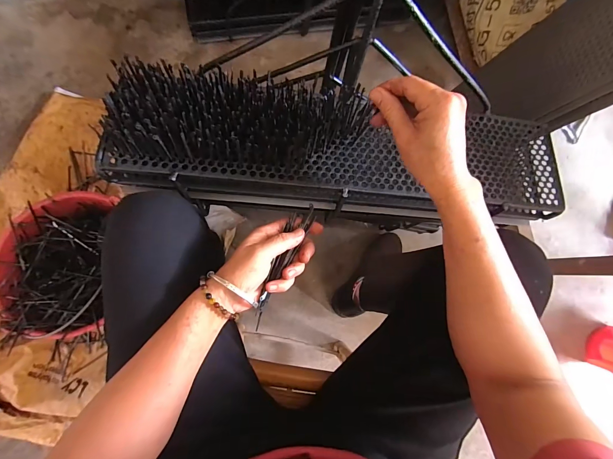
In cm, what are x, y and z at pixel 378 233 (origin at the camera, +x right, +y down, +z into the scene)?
(19.8, 1.1, 83.0)

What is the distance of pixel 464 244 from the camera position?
0.292 m

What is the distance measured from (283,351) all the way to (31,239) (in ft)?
1.928

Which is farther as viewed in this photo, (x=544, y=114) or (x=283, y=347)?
(x=283, y=347)

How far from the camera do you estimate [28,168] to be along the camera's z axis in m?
0.740

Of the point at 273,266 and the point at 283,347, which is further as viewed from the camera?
the point at 283,347

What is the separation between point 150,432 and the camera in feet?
0.920

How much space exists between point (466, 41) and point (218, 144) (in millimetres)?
862

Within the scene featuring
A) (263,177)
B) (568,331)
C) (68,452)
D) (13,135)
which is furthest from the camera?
(568,331)

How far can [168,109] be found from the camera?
343 millimetres

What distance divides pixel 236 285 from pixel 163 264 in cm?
9.2

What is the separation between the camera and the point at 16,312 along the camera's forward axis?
21.54 inches

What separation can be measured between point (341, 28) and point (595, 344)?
1.070m

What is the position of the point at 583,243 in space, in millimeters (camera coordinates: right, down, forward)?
(814, 41, 889)

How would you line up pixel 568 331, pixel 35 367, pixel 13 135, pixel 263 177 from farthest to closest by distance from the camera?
pixel 568 331 > pixel 13 135 > pixel 35 367 > pixel 263 177

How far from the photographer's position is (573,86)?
0.479 meters

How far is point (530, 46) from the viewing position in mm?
529

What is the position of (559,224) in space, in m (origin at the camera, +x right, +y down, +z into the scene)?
(0.742, -0.015, 0.888)

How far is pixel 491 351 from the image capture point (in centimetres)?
29.5

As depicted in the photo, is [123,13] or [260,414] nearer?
[260,414]

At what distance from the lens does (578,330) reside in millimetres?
867

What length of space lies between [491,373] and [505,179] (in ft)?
0.872

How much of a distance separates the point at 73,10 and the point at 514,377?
125.1 cm
